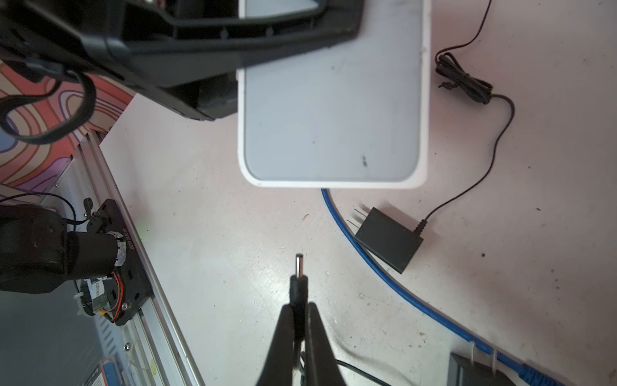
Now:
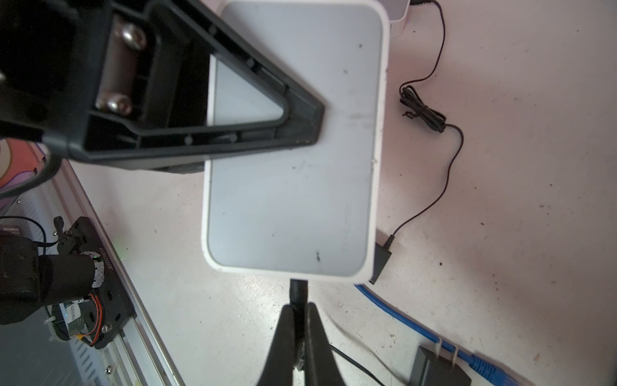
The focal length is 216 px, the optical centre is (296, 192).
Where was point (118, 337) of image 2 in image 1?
[136, 315]
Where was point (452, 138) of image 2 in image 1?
[500, 111]
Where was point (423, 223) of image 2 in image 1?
[461, 207]
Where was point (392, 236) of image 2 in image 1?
[424, 221]
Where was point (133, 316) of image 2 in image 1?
[151, 296]
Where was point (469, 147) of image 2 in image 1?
[521, 119]
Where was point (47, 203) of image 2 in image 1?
[80, 187]
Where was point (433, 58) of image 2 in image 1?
[477, 20]
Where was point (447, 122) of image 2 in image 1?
[494, 92]
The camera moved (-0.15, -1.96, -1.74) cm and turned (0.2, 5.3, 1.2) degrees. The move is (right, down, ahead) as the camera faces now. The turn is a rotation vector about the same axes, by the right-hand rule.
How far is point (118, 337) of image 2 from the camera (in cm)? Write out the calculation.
Same point in image 1: (136, 315)
Lens distortion: small, but non-square pixels can throw off triangulation
Depth ≈ 31.0 cm
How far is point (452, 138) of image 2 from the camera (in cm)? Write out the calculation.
Same point in image 1: (500, 111)
Lens distortion: small
With the camera's turn undone = (500, 111) rotated by (-0.2, -5.3, -1.2) degrees = (463, 114)
Parallax in y = 114 - 138 = -24 px
Pixels from centre = 114 - 192 = -78 px
Depth = (focal length * move down - pixels from centre * move ahead) / parallax = (216 * (-1.96) - (-78) * (-1.74)) / (-24) = (-423.36 - 135.72) / (-24) = -559.08 / (-24) = 23.3 cm
